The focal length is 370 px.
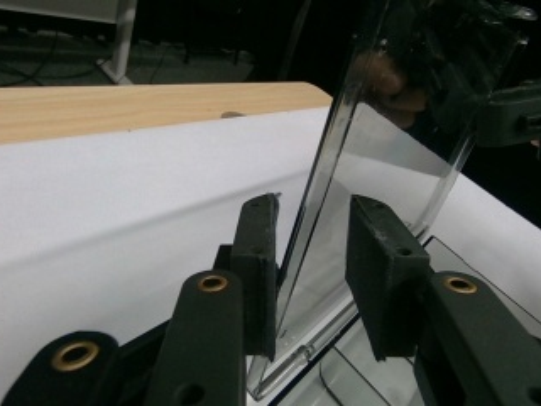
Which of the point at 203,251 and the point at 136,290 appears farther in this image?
the point at 203,251

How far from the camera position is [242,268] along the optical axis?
7.8 centimetres

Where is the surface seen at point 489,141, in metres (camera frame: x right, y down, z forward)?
(0.120, -0.034, 0.196)

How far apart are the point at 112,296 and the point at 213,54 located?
2.45 meters

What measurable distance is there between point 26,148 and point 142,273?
0.11 meters

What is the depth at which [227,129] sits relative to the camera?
341 millimetres

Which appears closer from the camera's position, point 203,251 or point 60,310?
point 60,310

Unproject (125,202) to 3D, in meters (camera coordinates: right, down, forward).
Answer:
(-0.088, -0.001, 0.226)

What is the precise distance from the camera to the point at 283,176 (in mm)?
317

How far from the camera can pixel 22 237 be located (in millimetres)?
182

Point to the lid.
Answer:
[394,159]

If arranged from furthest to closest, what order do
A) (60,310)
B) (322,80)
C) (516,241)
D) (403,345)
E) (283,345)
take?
(322,80), (516,241), (60,310), (283,345), (403,345)

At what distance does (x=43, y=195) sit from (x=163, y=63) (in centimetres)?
200.4

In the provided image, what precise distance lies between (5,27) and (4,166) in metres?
1.90

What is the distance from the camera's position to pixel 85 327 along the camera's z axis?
0.533 feet

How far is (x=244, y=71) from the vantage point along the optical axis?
239.6 centimetres

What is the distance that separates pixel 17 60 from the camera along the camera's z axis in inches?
59.73

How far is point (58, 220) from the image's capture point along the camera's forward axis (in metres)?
0.20
